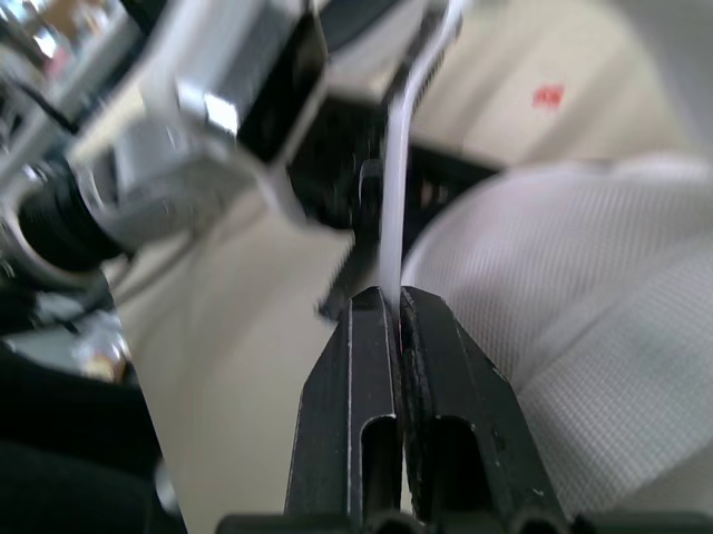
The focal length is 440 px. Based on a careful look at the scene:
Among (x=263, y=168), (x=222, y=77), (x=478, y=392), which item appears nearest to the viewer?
(x=478, y=392)

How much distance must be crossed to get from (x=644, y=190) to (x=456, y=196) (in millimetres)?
53

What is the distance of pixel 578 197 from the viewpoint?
108 millimetres

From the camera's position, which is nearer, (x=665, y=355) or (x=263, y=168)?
(x=665, y=355)

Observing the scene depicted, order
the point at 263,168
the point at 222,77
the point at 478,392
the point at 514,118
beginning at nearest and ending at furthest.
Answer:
the point at 478,392 < the point at 222,77 < the point at 263,168 < the point at 514,118

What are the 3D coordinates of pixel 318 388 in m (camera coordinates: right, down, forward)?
(-0.006, 0.018, 0.067)

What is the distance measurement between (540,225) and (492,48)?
167 millimetres

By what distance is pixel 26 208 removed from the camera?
219 millimetres

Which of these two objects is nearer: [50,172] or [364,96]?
[364,96]

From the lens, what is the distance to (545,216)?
0.109 meters

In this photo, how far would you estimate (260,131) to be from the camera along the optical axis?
0.380 feet

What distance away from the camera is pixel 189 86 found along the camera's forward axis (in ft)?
0.329

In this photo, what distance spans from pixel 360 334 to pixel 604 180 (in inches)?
3.06

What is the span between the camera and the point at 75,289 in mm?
248

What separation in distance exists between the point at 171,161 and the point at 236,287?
88 mm

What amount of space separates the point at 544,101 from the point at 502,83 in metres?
0.028

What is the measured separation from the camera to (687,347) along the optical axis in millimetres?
71

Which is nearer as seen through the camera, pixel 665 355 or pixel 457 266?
pixel 665 355

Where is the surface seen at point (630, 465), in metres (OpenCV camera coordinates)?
(0.041, 0.029, 0.066)

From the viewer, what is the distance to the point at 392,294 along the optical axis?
0.318 feet

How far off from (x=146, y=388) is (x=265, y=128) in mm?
218

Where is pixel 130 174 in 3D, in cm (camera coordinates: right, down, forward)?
(-11.2, -4.8, 21.1)

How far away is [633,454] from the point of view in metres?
0.066
